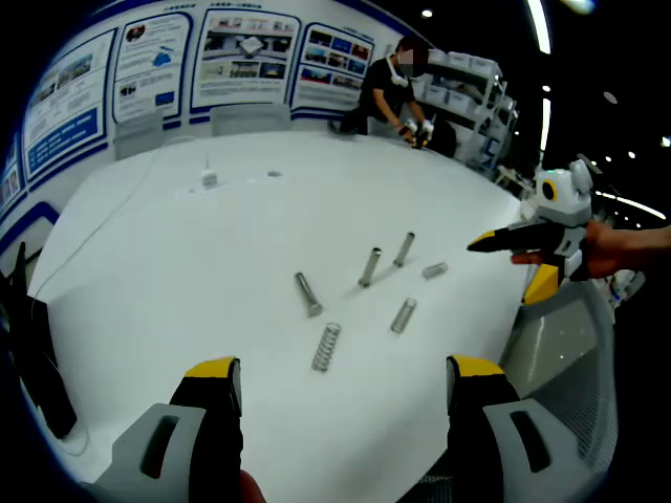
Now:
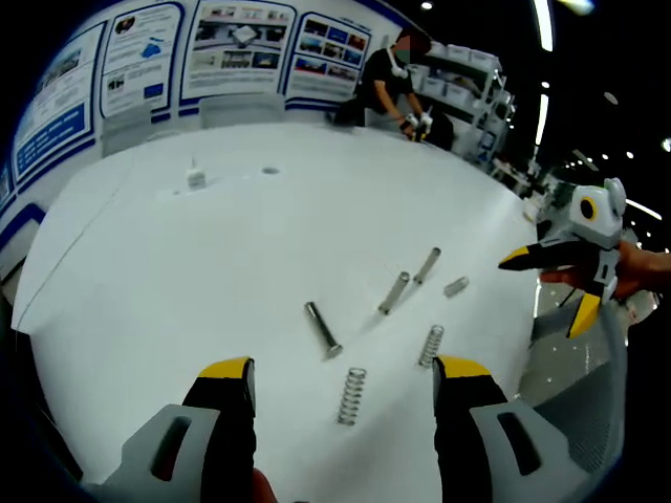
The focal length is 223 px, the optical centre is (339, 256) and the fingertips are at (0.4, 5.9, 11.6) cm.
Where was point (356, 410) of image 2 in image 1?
[329, 358]
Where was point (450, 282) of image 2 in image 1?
[428, 265]
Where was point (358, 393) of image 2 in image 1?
[331, 344]
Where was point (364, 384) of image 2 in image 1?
[338, 337]
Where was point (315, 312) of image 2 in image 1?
[302, 280]
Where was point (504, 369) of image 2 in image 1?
[483, 346]
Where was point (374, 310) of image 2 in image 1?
[355, 283]
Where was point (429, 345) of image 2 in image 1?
[402, 314]
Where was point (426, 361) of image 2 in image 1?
[397, 327]
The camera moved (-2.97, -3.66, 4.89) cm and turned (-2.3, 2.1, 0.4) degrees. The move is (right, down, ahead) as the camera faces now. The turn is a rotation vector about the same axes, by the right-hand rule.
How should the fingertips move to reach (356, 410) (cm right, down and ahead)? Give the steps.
Match in image 1: (329, 358)
Lens distortion: too large to triangulate
Estimated depth ~ 15.8 cm
Right of the camera ~ 1.5 cm
Down from the camera ~ 13.2 cm
From the fingertips = (right, down, depth) - fingertips = (1.5, 13.2, 15.8) - (0.4, 5.9, 11.6) = (1.1, 7.3, 4.2) cm
Would the fingertips close on that exact spot? no
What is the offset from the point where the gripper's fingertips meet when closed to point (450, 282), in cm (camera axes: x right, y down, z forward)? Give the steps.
Match in image 1: (428, 265)
Lens distortion: too large to triangulate
Estimated depth ~ 31.0 cm
Right of the camera ~ 17.0 cm
Down from the camera ~ 3.9 cm
From the fingertips = (right, down, depth) - fingertips = (17.0, 3.9, 31.0) - (0.4, 5.9, 11.6) = (16.6, -2.0, 19.4) cm
Would the fingertips close on that exact spot? no
